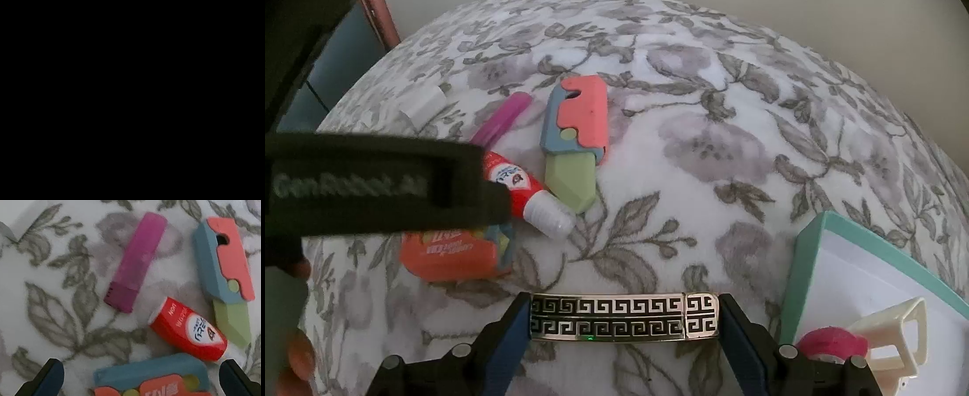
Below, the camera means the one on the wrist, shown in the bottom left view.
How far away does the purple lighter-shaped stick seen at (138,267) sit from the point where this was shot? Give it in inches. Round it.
5

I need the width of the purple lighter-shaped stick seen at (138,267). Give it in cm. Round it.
2

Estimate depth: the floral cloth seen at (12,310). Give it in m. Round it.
0.12

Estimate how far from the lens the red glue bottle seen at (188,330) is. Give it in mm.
116

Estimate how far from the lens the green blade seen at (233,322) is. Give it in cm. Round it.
13

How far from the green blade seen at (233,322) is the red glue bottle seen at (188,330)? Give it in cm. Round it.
4

